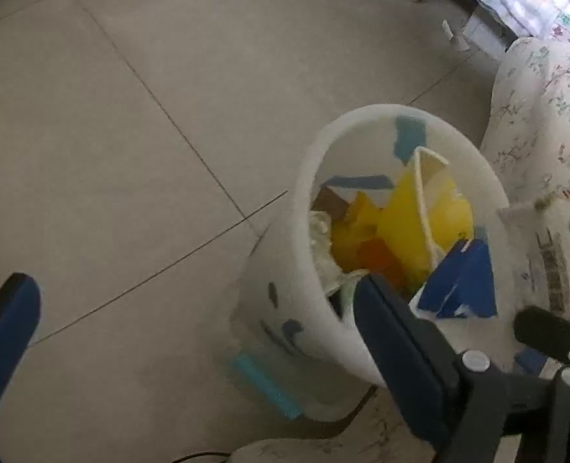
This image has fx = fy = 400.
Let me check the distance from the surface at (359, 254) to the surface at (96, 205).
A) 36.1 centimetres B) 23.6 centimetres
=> A) 36.1 centimetres
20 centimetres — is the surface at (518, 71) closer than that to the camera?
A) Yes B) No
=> B) No
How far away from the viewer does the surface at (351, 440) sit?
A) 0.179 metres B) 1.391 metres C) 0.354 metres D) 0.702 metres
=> C) 0.354 metres
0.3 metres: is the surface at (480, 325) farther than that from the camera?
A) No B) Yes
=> A) No
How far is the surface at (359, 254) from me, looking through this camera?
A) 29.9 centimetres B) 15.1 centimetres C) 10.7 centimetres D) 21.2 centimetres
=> A) 29.9 centimetres
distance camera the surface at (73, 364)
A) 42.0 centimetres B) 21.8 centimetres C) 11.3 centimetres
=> A) 42.0 centimetres
